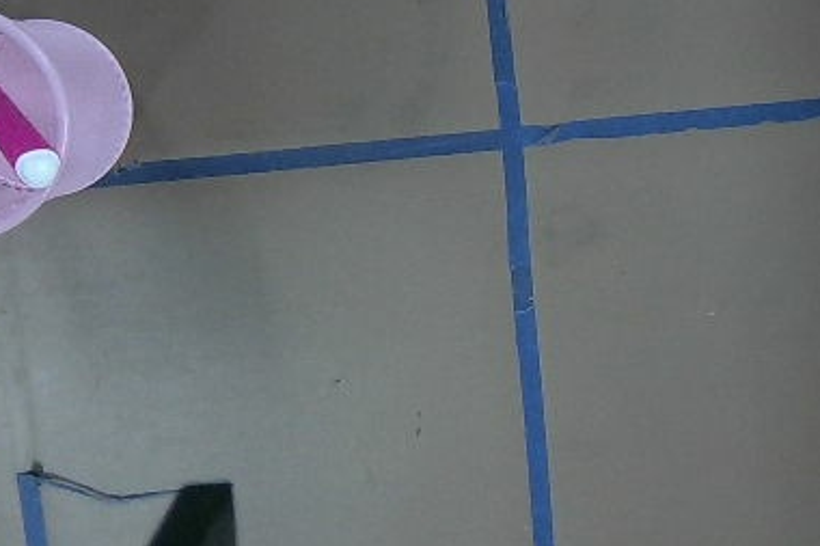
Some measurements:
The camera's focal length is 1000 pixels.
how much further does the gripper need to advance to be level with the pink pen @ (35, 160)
The pink pen @ (35, 160): 0.202 m.

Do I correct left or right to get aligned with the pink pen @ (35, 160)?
I'm going with left.

